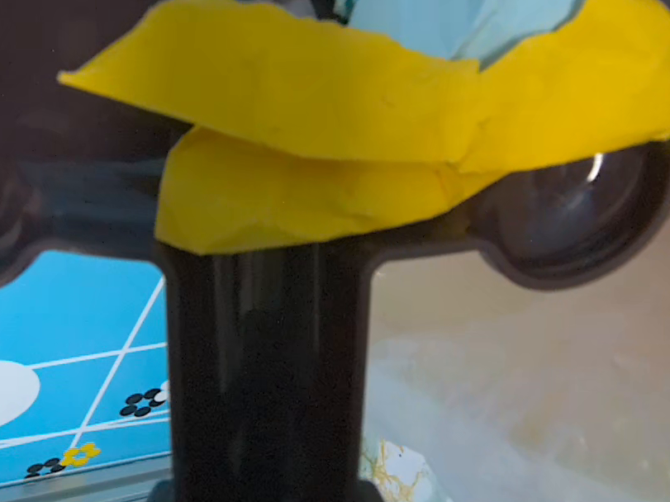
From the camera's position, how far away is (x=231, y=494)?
0.277 feet

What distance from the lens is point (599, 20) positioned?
74 mm

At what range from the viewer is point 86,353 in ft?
1.425

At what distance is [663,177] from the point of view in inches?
3.53

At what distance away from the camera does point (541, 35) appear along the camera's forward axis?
0.247 feet

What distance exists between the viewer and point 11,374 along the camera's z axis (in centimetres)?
40.8

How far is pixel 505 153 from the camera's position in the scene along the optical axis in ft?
0.262

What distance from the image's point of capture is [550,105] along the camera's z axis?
7.8 centimetres

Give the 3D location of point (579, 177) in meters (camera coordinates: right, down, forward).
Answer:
(0.037, -0.011, 0.091)

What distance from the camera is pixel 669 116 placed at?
0.082 metres

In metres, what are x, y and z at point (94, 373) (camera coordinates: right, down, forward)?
(-0.205, 0.096, 0.458)
